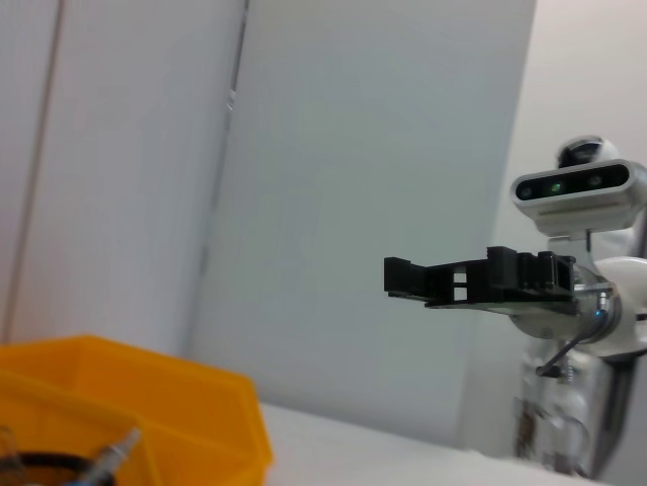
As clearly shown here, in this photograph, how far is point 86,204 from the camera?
1.937 ft

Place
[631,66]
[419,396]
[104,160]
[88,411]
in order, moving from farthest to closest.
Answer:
[631,66] > [419,396] > [104,160] > [88,411]

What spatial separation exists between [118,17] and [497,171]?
48.3cm

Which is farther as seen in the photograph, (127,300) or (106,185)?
(127,300)

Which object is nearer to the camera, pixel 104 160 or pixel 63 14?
pixel 63 14

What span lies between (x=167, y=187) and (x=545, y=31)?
2473 millimetres

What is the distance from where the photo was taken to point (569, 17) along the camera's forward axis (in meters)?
2.71

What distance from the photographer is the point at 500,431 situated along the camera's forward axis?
2.48 m

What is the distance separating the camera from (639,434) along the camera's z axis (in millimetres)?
1806

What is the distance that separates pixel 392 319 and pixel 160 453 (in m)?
0.39

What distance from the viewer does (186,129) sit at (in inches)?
30.20

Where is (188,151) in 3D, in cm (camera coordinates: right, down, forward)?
(-16.3, -12.0, 78.5)

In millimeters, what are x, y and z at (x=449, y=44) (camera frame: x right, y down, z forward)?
(173, -263, 809)

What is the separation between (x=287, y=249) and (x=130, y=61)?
0.34m

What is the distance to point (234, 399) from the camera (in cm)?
50.8

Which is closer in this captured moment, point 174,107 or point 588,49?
point 174,107

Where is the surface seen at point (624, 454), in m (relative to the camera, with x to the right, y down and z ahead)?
(0.899, 0.610, 1.819)

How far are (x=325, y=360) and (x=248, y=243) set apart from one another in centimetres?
19.8

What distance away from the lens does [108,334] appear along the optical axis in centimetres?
67.5

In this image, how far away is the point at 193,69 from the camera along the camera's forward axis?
0.76 metres

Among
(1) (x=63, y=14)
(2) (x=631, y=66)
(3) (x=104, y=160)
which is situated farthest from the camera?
(2) (x=631, y=66)

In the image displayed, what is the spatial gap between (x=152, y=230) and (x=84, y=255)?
13.2 centimetres

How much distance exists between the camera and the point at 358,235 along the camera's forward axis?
0.84 m
